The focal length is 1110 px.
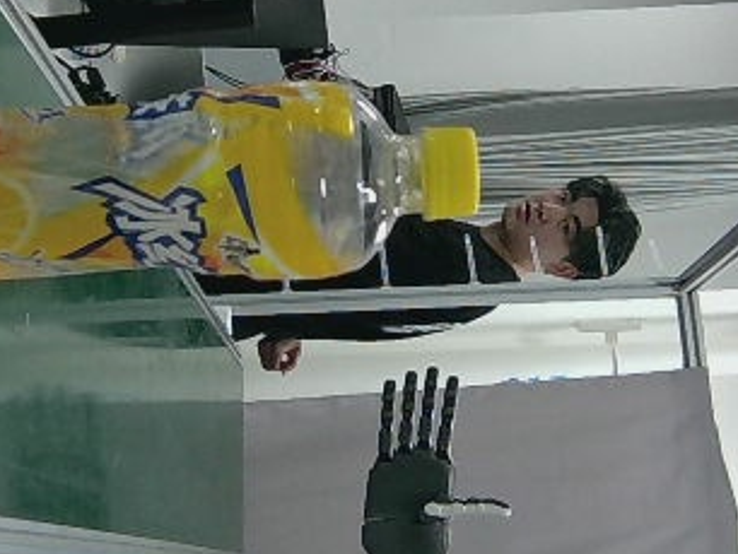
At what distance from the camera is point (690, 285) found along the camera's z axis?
6.009ft

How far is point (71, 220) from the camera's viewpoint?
0.348 metres

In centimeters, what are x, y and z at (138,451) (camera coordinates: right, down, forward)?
(-18.3, 13.8, 88.7)

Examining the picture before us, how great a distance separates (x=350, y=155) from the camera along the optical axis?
1.152 ft

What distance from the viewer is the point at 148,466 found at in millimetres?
930

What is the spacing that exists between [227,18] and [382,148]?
1.033m

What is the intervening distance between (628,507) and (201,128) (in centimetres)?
158.0

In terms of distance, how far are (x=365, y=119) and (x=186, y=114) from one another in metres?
0.058

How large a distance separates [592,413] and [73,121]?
1.571 meters

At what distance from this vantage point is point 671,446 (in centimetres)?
181.7

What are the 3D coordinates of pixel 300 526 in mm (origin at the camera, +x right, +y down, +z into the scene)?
(-111, 402, 1817)

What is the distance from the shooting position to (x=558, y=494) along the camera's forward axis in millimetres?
1808

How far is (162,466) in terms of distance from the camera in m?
0.990

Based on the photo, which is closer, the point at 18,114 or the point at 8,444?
the point at 18,114

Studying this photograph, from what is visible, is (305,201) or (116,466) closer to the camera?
(305,201)

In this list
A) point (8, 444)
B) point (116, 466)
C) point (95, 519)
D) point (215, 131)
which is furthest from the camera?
point (116, 466)

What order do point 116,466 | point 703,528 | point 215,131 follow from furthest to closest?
point 703,528
point 116,466
point 215,131

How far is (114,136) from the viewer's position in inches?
13.83

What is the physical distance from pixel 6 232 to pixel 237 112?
83 mm

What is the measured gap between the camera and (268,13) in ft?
4.832

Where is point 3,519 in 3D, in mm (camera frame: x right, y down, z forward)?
(-183, 121, 559)

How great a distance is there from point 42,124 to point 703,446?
162.3 centimetres
